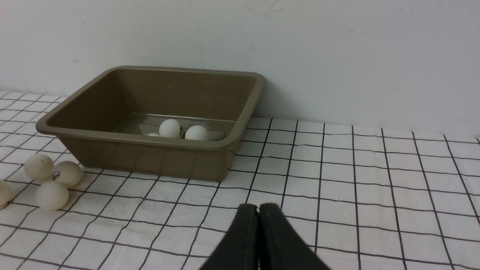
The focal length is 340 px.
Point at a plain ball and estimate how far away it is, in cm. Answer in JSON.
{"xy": [39, 165], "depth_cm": 50.1}
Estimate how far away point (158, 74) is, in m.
0.619
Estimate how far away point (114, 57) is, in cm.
66.0
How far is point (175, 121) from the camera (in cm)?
58.2
